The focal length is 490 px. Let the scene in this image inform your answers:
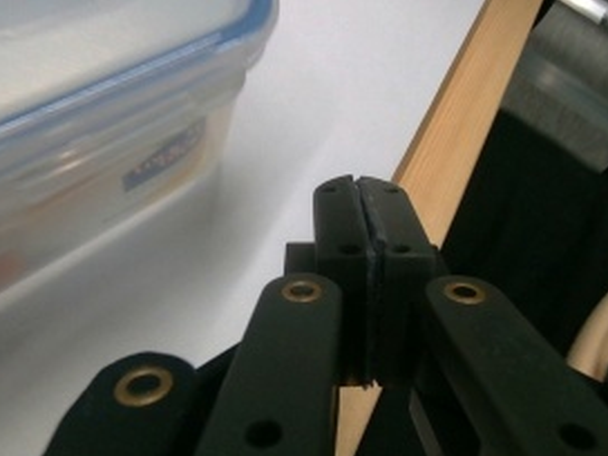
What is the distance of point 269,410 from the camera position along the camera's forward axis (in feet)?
0.183

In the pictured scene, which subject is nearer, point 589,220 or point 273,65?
point 273,65

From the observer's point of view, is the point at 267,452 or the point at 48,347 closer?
the point at 267,452

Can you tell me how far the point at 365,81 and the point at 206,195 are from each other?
0.286 ft

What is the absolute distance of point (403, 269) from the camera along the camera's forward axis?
8.3 cm

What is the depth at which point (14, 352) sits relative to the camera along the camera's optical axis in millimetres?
129

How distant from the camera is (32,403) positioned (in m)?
0.125

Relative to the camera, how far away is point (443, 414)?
0.075 meters

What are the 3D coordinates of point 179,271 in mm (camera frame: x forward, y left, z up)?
(149, 38, -13)

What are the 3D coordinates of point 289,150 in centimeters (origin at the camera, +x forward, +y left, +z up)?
(17.8, 0.5, 2.8)

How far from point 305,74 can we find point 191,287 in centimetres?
9.9

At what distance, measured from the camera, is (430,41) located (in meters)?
0.225

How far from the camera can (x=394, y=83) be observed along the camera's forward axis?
207 millimetres

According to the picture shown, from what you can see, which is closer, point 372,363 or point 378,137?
point 372,363

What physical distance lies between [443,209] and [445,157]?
0.025m

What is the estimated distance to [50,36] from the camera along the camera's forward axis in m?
0.173

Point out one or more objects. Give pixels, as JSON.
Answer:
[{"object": "container", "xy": [16, 130]}]

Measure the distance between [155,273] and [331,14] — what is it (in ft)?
0.459
